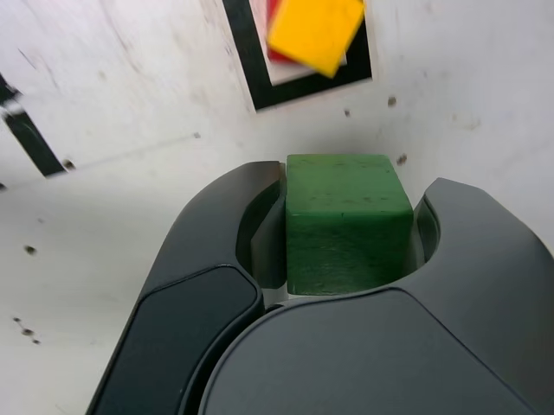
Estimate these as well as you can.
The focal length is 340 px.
* **point (383, 35) camera range:** 25.1 cm
* **camera depth of point (365, 80):** 26.7 cm
* **point (515, 75) z distance from camera:** 27.2 cm
* **point (65, 252) depth value:** 33.0 cm
* **point (222, 77) observed depth:** 25.9 cm
* **viewer distance to point (86, 206):** 30.6 cm
* **point (254, 159) depth from viewpoint:** 29.4 cm
